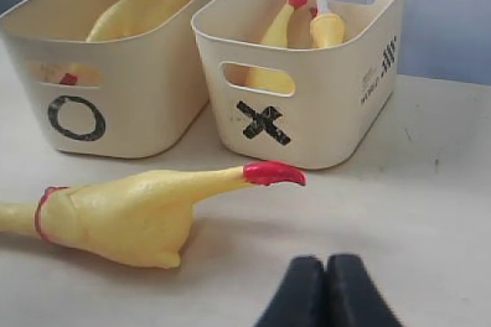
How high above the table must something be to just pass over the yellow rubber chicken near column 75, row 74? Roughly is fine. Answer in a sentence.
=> Measured up from the table, the highest point of the yellow rubber chicken near column 75, row 74 is at 11 centimeters.
